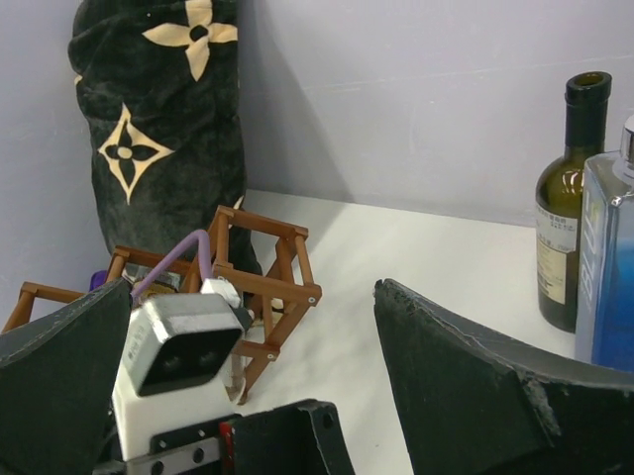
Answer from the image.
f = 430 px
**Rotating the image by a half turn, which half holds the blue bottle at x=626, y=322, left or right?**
left

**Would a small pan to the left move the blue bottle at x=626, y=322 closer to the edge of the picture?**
yes

